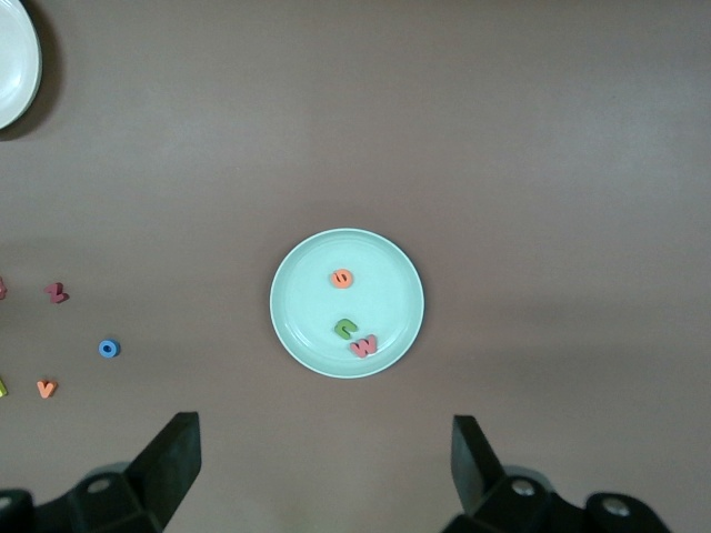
<question>From the camera, how far is the green plate near (299,322)?</question>
<answer>577 mm.</answer>
<question>what depth is the spot at (43,183) at</question>
<answer>568 mm.</answer>
<question>Measured from the camera, is the spot at (299,441) farther than the spot at (187,454)? Reply YES or NO.</question>
<answer>YES.</answer>
